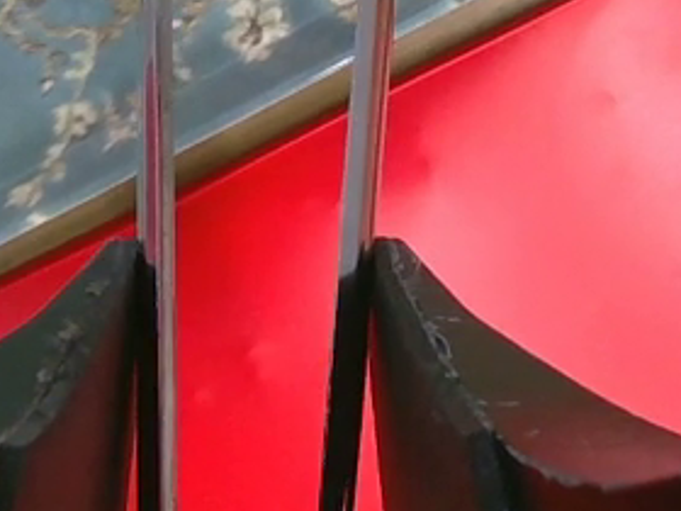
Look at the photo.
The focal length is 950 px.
What's the spatial distance between pixel (229, 402) and pixel (300, 509)? [millimetres] -> Approximately 39 mm
What's the depth to pixel (645, 74)? [millimetres] -> Approximately 243 mm
Kindly provide the distance between pixel (645, 74) and pixel (278, 300). [millimetres] -> Approximately 112 mm
how far behind pixel (27, 400), depth-wise, is pixel (229, 402)? [millimetres] -> Approximately 183 mm
Report the point-to-point distance between pixel (251, 1) and pixel (27, 400). [millimetres] -> Approximately 164 mm
How far away does pixel (278, 300) sit from the point where this was shot? [millimetres] -> Approximately 260 mm
